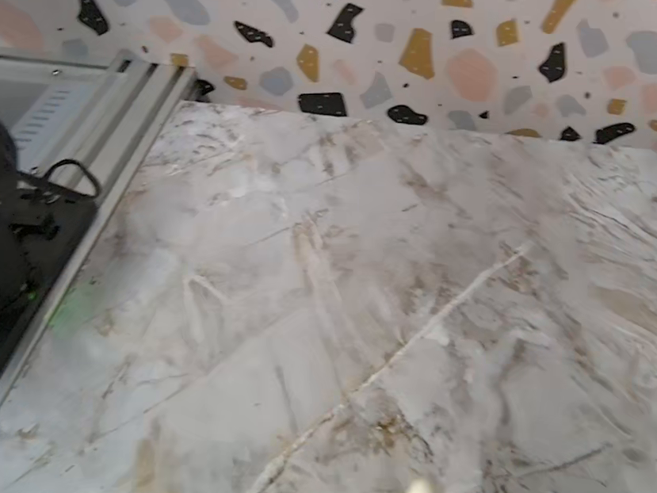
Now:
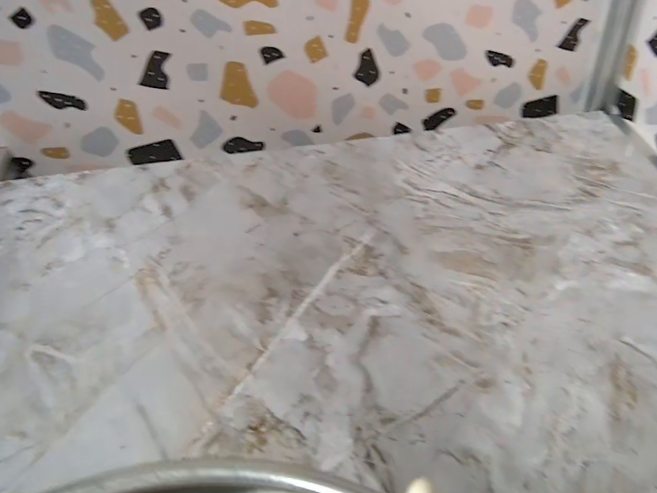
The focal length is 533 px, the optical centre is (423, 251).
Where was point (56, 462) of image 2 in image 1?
[196, 400]
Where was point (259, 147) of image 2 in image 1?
[423, 120]
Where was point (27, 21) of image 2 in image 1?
out of view
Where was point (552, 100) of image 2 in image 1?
out of view
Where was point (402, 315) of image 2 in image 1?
[551, 348]
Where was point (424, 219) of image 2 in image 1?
[587, 245]
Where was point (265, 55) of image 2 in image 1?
[454, 28]
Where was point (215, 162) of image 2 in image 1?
[381, 128]
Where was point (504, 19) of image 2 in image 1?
out of view
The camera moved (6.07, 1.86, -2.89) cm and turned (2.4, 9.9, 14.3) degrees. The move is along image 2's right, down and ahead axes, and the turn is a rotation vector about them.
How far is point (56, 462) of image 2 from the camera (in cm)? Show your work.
Match in image 1: (196, 400)
Lens distortion: small, but non-square pixels can throw off triangulation
Depth by eye ≈ 34.5 cm
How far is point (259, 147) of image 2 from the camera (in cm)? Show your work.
Match in image 1: (423, 120)
Lens distortion: small, but non-square pixels can throw off triangulation
Depth by eye ≈ 65.5 cm
